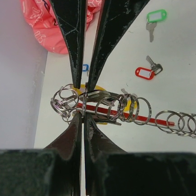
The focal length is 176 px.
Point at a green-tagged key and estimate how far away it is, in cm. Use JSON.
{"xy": [155, 17], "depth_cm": 38.6}
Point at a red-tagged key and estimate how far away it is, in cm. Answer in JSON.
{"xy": [144, 73], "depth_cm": 38.7}
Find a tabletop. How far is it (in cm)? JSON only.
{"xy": [191, 76], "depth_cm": 32.1}
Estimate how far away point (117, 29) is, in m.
0.091
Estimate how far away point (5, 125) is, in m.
0.618
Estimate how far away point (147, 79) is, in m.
0.380
